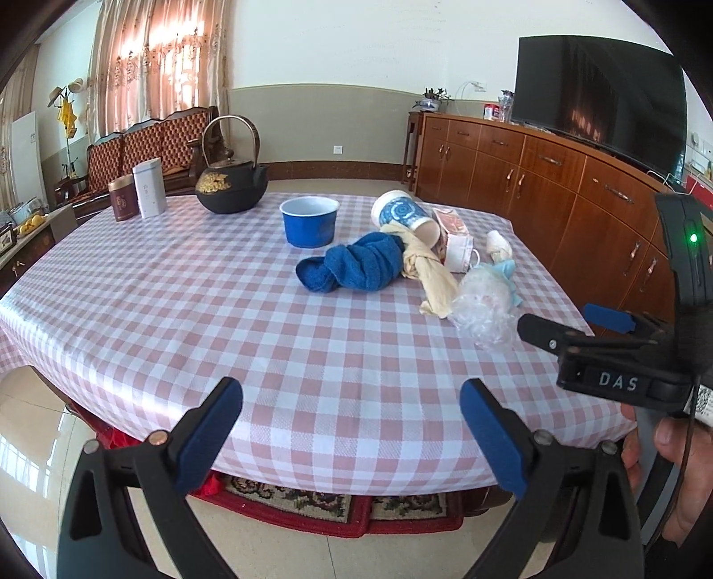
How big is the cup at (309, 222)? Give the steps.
Physical size ≈ 6.8 cm
Edge pixels: (284, 222), (335, 222)
Size in pixels = 335 − 284 = 51 px
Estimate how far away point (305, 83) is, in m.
1.85
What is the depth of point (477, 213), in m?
0.55
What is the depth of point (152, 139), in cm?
169.7
